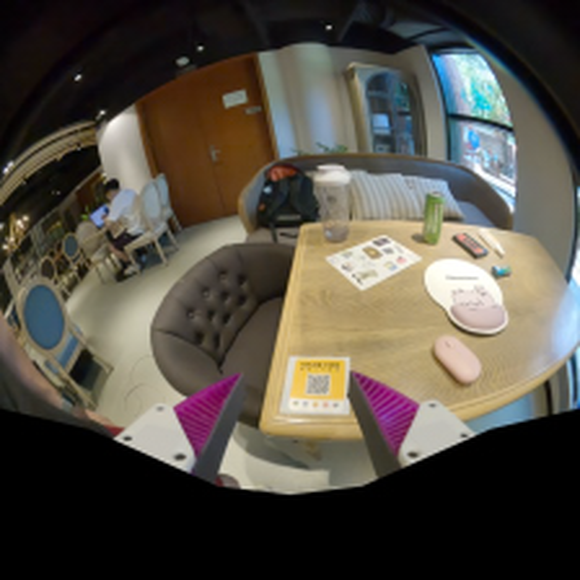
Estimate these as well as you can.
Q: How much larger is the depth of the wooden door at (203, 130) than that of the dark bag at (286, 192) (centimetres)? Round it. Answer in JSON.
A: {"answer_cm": 100}
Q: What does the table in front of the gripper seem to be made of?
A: The table seems to be made of light-coloured wood.
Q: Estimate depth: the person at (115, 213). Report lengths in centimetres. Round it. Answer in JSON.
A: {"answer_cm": 171}
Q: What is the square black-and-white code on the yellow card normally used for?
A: It is normally scanned with a phone to open a link or information.
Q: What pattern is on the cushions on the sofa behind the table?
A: The cushions have a striped pattern.
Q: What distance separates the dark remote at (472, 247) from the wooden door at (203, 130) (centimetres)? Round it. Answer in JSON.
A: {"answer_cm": 323}
